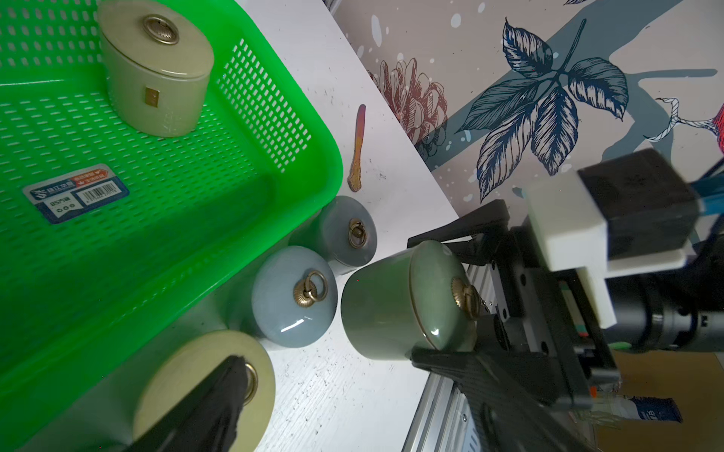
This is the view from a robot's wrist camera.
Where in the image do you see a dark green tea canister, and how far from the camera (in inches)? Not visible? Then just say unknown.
391,305, 6.8 in

